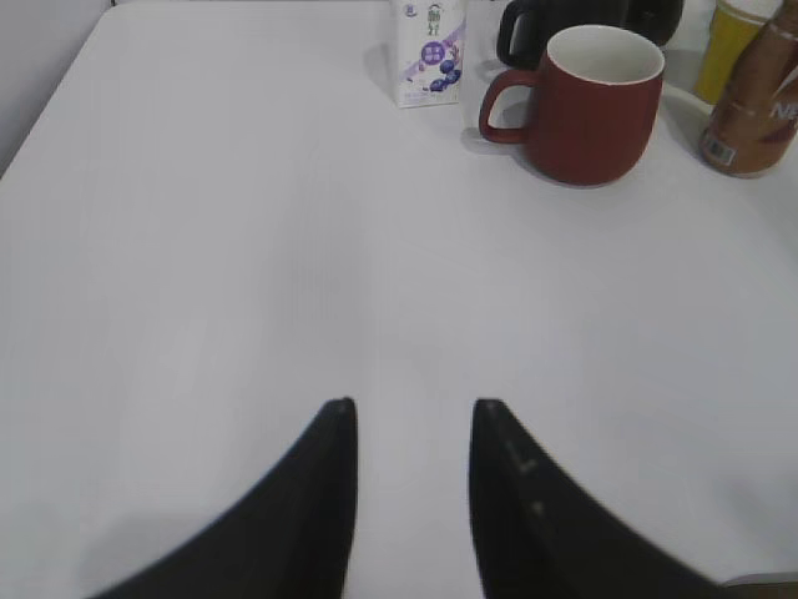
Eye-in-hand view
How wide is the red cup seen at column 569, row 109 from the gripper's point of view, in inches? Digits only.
4.1
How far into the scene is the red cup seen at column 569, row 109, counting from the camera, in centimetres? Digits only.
39.5
